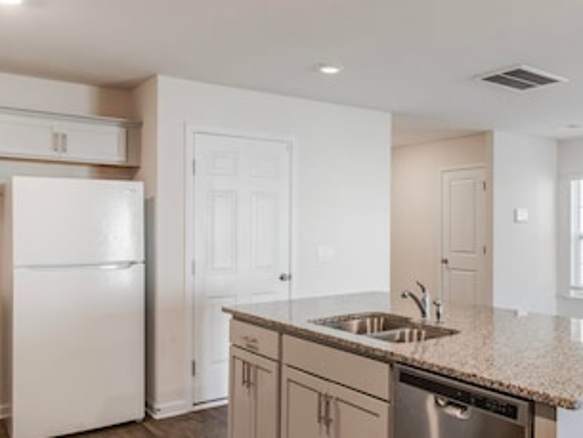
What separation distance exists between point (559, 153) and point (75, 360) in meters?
5.56

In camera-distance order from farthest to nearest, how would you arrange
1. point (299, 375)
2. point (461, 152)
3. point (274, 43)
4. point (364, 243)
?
point (461, 152) → point (364, 243) → point (274, 43) → point (299, 375)

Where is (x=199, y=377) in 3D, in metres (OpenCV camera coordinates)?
(-0.65, 1.18, 4.52)

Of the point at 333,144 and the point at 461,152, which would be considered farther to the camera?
the point at 461,152

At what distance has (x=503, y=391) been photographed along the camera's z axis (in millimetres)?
1667

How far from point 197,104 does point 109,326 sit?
1676 mm

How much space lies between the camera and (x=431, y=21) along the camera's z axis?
9.92 feet

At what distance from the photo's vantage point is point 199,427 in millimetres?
4105

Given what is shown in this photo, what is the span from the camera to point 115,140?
462 cm

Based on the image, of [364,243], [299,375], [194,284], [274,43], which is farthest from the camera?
[364,243]

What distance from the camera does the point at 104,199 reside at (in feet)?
13.5

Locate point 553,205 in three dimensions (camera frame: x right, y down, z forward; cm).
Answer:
(316, -17, 671)

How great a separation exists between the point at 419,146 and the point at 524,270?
201 cm

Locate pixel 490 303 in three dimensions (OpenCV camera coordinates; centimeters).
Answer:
(216, 91, 611)

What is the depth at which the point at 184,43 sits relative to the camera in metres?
3.63

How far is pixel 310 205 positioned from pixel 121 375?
6.30 feet

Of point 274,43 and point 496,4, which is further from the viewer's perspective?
point 274,43

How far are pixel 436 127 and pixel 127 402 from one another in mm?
3890

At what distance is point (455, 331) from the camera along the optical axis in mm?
2523

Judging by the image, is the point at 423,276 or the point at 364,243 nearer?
the point at 364,243

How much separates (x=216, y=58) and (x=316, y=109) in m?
1.34

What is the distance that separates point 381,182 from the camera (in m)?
5.39

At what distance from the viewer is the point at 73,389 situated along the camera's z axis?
13.2 ft
